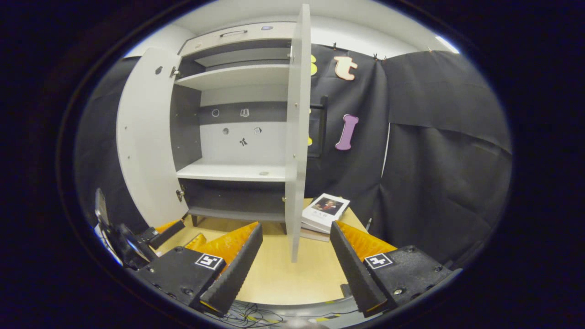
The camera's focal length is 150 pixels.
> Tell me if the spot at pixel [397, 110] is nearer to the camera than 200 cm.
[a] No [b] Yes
b
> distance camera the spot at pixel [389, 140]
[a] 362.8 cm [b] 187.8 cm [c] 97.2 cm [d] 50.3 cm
c
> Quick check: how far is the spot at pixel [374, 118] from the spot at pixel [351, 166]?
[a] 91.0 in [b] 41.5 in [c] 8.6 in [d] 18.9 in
d
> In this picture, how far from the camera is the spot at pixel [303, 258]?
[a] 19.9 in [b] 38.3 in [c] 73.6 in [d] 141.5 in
a
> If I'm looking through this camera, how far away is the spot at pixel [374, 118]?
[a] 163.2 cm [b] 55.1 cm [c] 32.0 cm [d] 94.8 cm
d
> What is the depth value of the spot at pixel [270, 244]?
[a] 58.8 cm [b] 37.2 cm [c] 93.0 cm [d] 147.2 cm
a
